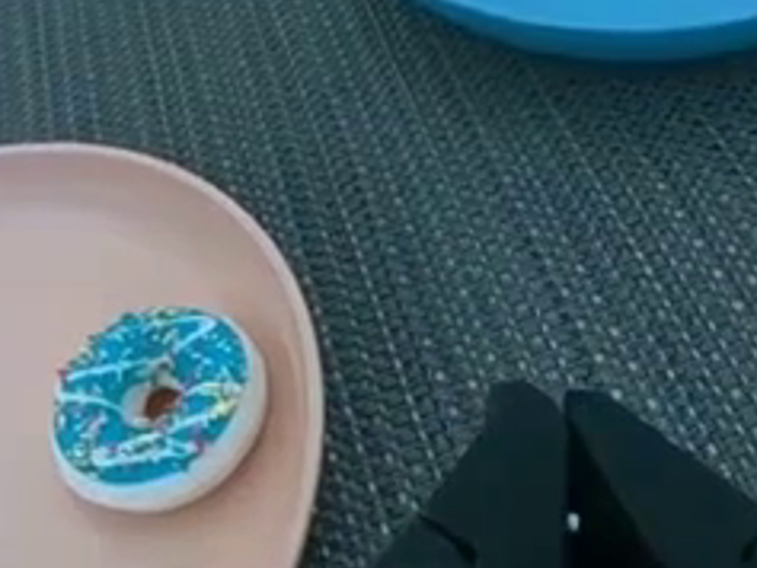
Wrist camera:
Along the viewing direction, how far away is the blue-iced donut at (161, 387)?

Roughly 9.1 inches

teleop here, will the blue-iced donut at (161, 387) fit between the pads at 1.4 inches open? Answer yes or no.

No

